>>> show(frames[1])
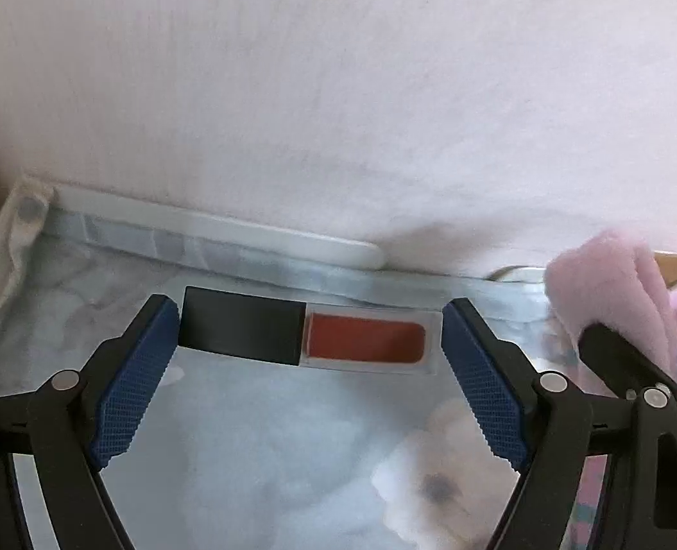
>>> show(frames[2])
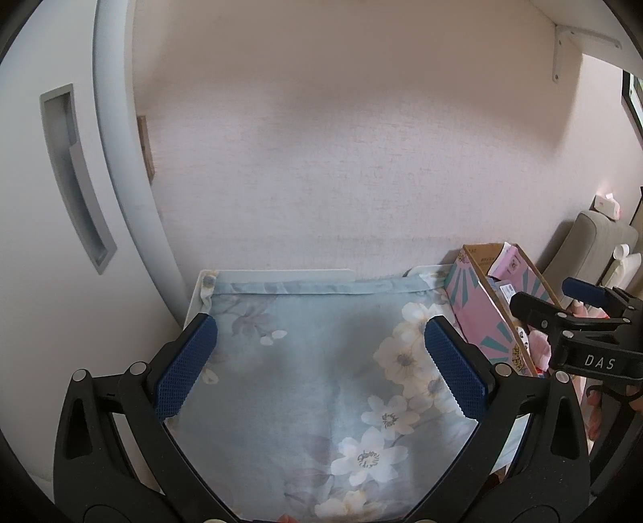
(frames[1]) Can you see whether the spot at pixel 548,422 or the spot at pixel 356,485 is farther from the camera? The spot at pixel 356,485.
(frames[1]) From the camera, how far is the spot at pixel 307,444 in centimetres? 25.2 centimeters.
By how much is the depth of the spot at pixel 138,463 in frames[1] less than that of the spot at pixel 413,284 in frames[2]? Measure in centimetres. 19.4 centimeters.
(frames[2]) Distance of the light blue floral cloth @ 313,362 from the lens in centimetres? 35.2 centimeters.
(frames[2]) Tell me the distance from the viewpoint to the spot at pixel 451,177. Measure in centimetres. 28.7 centimeters.
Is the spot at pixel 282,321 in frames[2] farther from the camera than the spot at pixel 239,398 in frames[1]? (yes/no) Yes.
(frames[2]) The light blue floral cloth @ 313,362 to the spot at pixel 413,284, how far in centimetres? 21.3 centimeters.
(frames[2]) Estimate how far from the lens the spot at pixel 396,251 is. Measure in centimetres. 35.6 centimeters.
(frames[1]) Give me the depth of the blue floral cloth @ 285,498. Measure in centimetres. 22.9 centimeters.
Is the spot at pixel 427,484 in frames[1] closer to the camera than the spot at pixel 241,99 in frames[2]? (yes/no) No.
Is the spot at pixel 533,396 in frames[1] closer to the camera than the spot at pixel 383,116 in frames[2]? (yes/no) Yes.
